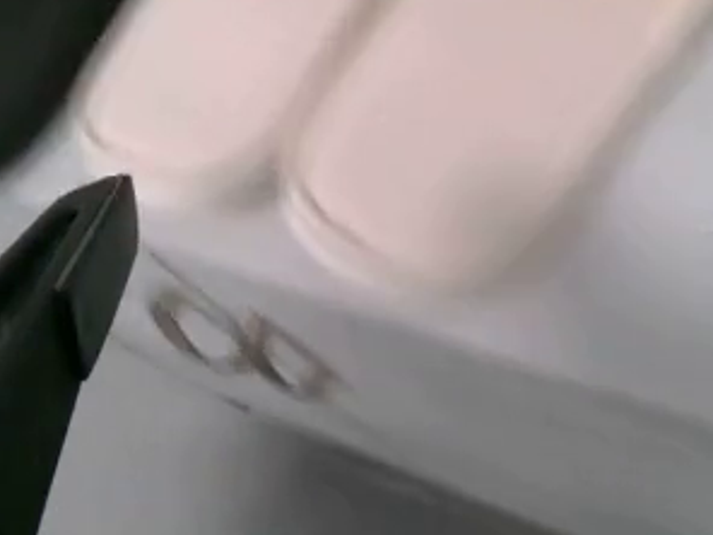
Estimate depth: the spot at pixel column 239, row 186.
About 29.1 centimeters.

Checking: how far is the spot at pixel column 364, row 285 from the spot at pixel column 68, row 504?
About 91.2 centimeters.

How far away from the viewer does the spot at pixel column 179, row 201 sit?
About 28.7 centimeters.

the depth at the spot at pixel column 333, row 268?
About 26.6 centimeters.

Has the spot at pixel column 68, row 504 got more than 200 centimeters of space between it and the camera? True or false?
False.

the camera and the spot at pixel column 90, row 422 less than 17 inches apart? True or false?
False.

